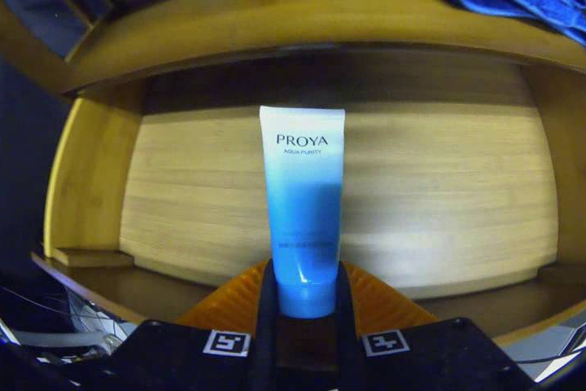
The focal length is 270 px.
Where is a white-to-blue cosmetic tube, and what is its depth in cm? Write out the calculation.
Pixel: (303, 132)
Endpoints: (268, 211), (340, 213)
Span in pixels = √((340 − 268)² + (213 − 211)²) = 72 px
Physical span ≈ 3.2 cm
Depth = focal length × physical span ÷ span in pixels = 270 × 3.2 ÷ 72 = 12.0 cm
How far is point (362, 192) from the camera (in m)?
0.232
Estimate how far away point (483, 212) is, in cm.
20.8
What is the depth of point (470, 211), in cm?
21.1
